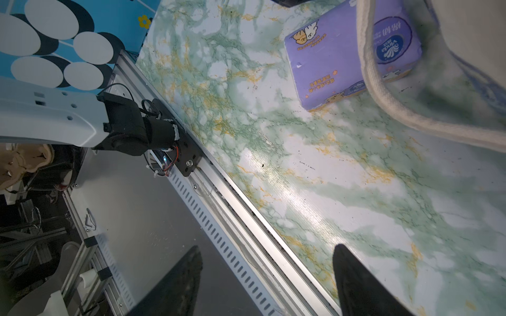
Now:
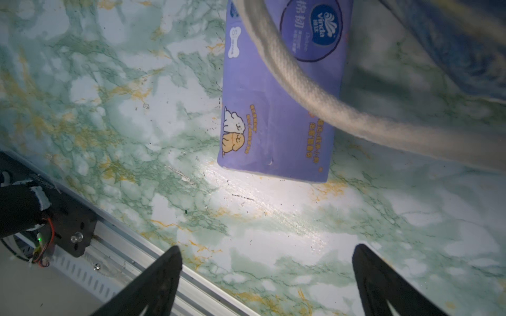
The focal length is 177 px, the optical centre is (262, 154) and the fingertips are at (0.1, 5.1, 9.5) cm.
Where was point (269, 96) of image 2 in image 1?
[343, 91]
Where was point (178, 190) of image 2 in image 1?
[261, 149]
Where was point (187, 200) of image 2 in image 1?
[266, 157]
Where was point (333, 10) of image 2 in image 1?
[401, 40]
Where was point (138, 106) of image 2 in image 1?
[250, 86]
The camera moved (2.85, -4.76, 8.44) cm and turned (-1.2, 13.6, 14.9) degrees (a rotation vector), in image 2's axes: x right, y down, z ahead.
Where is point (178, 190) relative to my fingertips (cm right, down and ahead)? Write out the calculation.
Match in image 1: (261, 149)
Lens distortion: small
Without the rotation = (261, 149) rotated by (1.2, -13.6, -14.9) degrees = (217, 151)
Disparity in x = 217 - 178 = 39 px
Pixels from centre = 217 - 262 = -45 px
Depth = (focal length * move right - pixels from centre * move ahead) / disparity = (177 * 2.85 - (-45) * 8.44) / 39 = (504.45 - (-379.8)) / 39 = 884.25 / 39 = 22.7 cm
Right of the camera ≈ -10.9 cm
Down from the camera ≈ 4.3 cm
From the fingertips = (right, down, depth) - fingertips = (-10.9, 4.3, 22.7) - (0.1, 5.1, 9.5) = (-11.0, -0.8, 13.2) cm
Is that point where the fingertips would close? no
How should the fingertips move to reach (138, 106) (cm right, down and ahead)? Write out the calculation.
Match in image 1: (250, 86)
Lens distortion: small
Without the rotation = (250, 86) rotated by (1.2, -13.6, -14.9) degrees = (187, 89)
Disparity in x = 187 - 138 = 49 px
Pixels from centre = 187 - 262 = -75 px
Depth = (focal length * move right - pixels from centre * move ahead) / disparity = (177 * 2.85 - (-75) * 8.44) / 49 = (504.45 - (-633)) / 49 = 1137.45 / 49 = 23.2 cm
Right of the camera ≈ -16.4 cm
Down from the camera ≈ -5.9 cm
From the fingertips = (right, down, depth) - fingertips = (-16.4, -5.9, 23.2) - (0.1, 5.1, 9.5) = (-16.5, -11.0, 13.7) cm
Is that point where the fingertips would close? no
